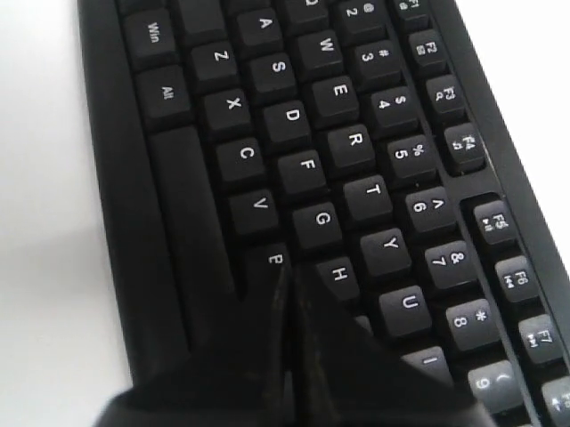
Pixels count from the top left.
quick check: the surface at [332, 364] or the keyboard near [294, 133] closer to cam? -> surface at [332, 364]
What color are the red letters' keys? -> The letters are white, on black keys.
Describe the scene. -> A black keyboard lies at an angle on a plain white surface, with its letter, number and function keys visible. A dark, blurry shape, likely part of the gripper, covers some of the keys at the bottom of the view.
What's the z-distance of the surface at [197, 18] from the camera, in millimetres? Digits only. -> 160
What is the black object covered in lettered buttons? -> It is a computer keyboard.
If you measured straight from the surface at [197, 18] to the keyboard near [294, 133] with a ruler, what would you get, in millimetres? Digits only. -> 56
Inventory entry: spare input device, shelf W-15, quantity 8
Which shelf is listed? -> Shelf W-15
